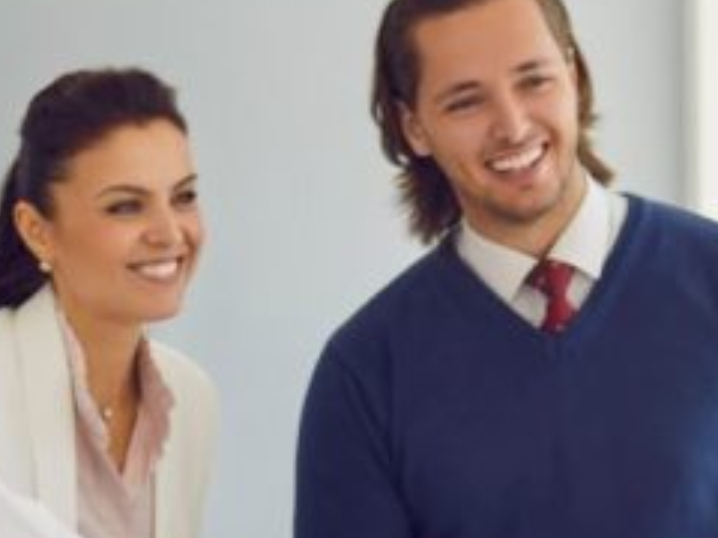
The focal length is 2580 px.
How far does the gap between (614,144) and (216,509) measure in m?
1.78

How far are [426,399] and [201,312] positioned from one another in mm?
5471

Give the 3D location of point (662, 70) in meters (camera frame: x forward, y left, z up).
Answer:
(8.62, -1.02, 0.67)

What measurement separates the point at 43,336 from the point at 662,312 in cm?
88

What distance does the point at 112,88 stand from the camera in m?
3.70

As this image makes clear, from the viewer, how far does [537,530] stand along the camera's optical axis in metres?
2.87

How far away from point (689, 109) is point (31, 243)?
5.21 m

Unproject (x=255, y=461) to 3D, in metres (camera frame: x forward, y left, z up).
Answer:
(8.42, 0.33, -0.63)

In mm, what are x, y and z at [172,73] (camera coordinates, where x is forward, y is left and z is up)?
(8428, 605, 636)

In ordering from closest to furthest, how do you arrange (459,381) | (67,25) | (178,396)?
(459,381)
(178,396)
(67,25)

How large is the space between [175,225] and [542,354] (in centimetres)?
85

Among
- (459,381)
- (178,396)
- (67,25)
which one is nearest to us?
(459,381)

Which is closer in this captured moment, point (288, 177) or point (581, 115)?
point (581, 115)

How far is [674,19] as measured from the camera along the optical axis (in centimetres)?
860

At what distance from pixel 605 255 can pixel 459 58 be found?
29 cm

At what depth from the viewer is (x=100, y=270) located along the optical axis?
11.6ft

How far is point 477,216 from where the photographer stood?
120 inches

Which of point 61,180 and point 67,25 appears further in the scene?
point 67,25

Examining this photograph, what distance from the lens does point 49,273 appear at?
3623 mm

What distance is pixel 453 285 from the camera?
3.02m

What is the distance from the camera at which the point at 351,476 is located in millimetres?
2964

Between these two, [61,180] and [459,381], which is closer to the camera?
[459,381]

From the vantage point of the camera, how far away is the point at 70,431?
10.8ft
